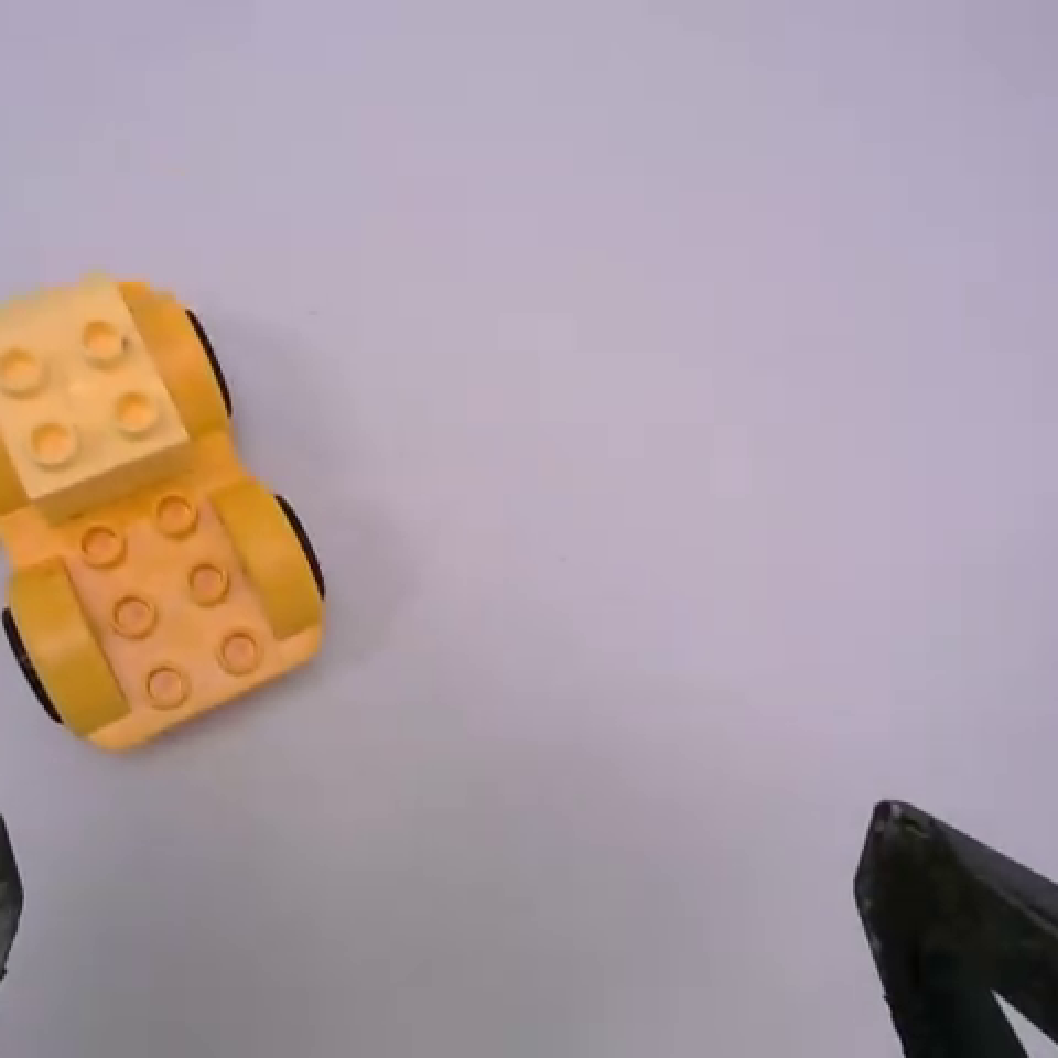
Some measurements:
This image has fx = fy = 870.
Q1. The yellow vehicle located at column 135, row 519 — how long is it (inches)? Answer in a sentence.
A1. I'd say 3.5 in.

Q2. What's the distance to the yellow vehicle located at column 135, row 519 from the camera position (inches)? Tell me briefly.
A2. Somewhere near 7.1 in.

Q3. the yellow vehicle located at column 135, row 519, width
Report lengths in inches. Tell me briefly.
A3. Somewhere near 2.0 in.

